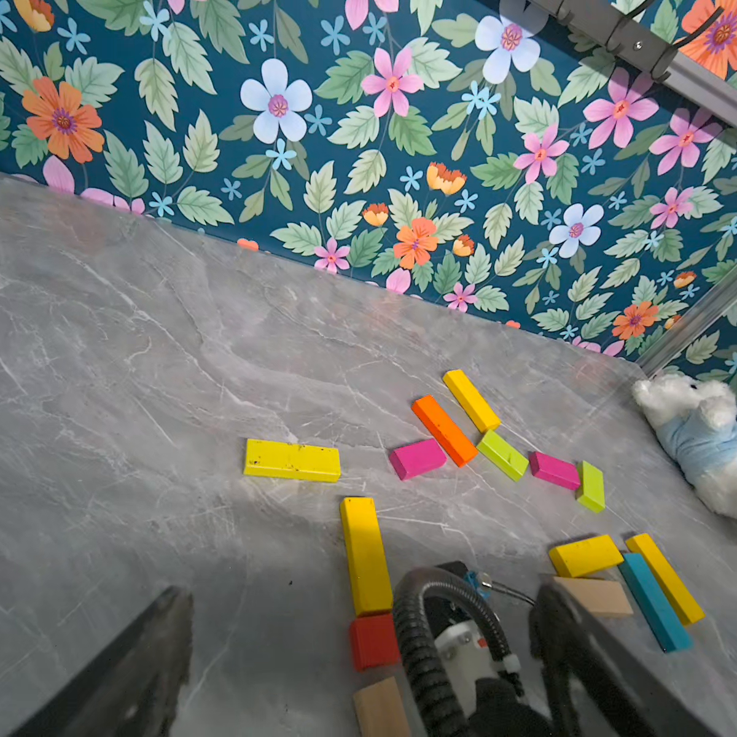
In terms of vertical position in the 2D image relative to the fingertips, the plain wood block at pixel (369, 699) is further down.
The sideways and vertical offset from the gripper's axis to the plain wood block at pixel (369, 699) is 0 centimeters to the left and 23 centimeters down.
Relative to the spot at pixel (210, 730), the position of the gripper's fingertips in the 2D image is higher.
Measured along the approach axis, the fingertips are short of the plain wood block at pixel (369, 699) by 9 centimeters.
